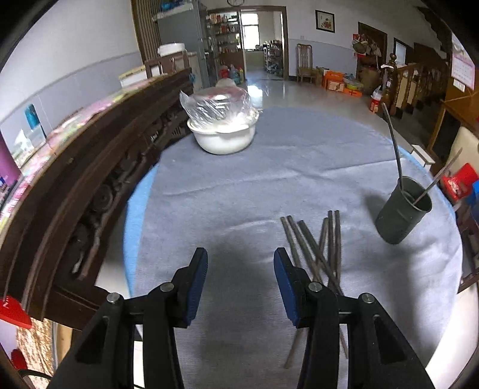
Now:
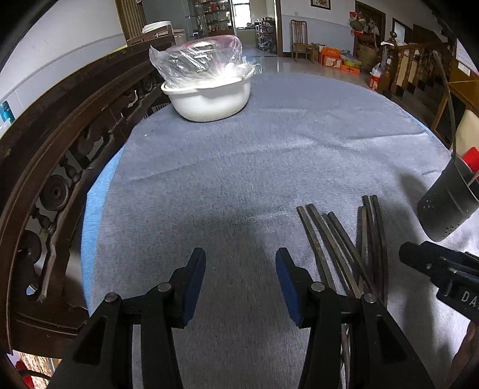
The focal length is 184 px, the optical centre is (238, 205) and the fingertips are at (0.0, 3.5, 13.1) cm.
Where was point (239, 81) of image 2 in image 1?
[246, 128]
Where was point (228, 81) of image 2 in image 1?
[238, 128]
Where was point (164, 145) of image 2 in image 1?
[189, 170]
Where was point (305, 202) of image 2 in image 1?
[286, 214]
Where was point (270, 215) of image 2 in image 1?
[261, 222]
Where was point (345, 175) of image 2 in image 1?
[318, 197]
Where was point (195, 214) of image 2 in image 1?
[213, 220]
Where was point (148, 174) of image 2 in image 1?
[178, 191]
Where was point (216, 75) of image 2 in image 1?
[230, 122]
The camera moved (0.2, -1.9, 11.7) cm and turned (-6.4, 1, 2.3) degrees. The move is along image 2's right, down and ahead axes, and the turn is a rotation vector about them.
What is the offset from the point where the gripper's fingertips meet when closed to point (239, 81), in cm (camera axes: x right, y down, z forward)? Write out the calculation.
Match in image 1: (246, 128)
Lens distortion: too large to triangulate
Estimated depth ~ 24.3 cm
Right of the camera ~ 0.1 cm
Down from the camera ~ -19.6 cm
Offset = (right, down, depth) - fingertips = (0.1, -19.6, 24.3) - (0.0, 3.5, 13.1) = (0.1, -23.1, 11.2) cm
Is that point where the fingertips would close? no
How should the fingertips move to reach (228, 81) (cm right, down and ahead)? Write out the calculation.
Match in image 1: (238, 128)
Lens distortion: too large to triangulate
Estimated depth ~ 23.7 cm
Right of the camera ~ -1.6 cm
Down from the camera ~ -19.1 cm
Offset = (right, down, depth) - fingertips = (-1.6, -19.1, 23.7) - (0.0, 3.5, 13.1) = (-1.6, -22.6, 10.6) cm
Is that point where the fingertips would close? no
